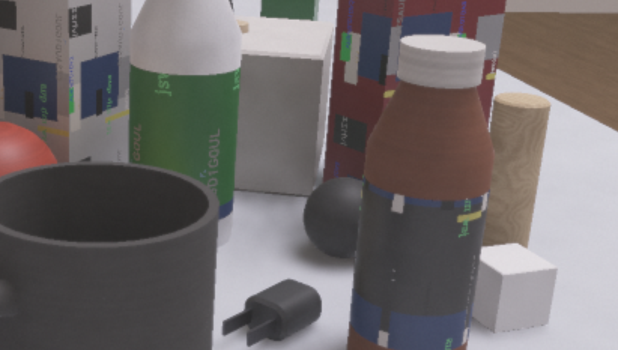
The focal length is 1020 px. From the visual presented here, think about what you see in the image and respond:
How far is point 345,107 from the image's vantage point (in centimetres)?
53.1

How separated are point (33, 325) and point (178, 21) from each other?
23.1 centimetres

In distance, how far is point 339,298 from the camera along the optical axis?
1.531ft

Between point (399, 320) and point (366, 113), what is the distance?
158 millimetres

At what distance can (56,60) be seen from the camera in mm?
490

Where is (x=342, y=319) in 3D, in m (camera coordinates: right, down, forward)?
(0.014, 0.063, 0.447)

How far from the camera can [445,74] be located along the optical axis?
0.366m

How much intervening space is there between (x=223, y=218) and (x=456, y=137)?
0.562 feet

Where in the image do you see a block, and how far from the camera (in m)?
[513, 289], 0.443 m

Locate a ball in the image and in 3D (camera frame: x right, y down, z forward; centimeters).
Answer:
[334, 217], at (1.2, 2.0, 48.9)

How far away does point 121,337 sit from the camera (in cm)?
26.7

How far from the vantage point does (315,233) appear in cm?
49.6

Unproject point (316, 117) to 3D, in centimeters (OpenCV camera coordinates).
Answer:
(0.4, -3.2, 57.4)

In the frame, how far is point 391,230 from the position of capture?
38.0 centimetres

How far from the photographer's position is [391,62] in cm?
50.6
